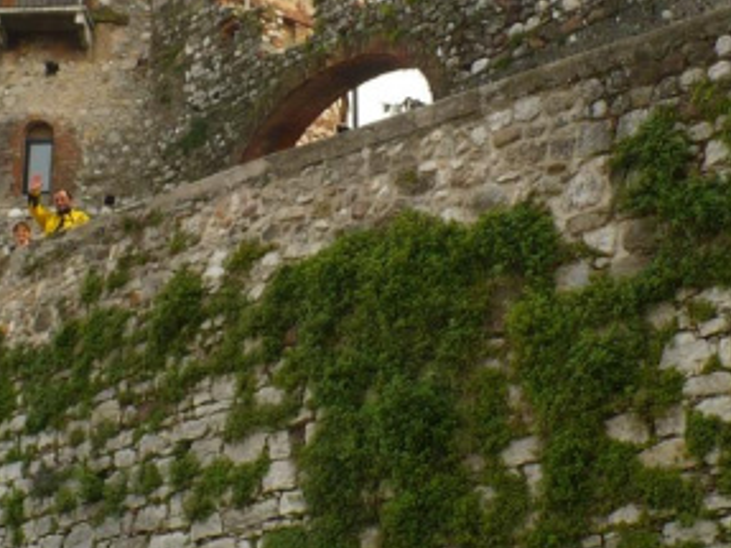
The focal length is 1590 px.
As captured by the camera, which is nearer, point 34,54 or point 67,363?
point 67,363

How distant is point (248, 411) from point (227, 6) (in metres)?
12.2

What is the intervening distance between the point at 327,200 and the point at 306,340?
1072 millimetres

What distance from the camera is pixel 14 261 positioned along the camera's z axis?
1393cm

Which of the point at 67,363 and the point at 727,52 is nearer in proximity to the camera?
the point at 727,52

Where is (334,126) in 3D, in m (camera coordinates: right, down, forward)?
(-0.44, -2.11, 22.59)

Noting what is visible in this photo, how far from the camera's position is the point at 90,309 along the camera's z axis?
12.8 meters

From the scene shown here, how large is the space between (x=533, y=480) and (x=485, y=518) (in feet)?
1.24

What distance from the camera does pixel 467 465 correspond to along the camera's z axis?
31.1ft

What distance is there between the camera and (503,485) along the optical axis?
922 cm

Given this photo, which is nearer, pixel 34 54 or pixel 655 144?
pixel 655 144

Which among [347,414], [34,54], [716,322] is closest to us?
[716,322]

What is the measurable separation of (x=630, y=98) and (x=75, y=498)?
5.42 m

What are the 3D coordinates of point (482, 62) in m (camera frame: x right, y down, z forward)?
(1.20, -2.17, 16.29)

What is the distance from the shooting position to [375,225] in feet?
35.0

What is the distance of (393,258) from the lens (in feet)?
33.8

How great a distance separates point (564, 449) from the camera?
29.4 ft

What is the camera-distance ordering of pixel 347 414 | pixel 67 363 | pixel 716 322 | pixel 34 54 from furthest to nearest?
pixel 34 54
pixel 67 363
pixel 347 414
pixel 716 322

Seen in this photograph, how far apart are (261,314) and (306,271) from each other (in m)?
0.50

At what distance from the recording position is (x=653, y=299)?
889cm

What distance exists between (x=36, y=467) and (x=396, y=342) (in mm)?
4016

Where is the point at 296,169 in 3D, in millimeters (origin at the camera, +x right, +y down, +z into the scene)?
(-498, -756, 11459)

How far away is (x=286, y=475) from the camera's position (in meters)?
10.5
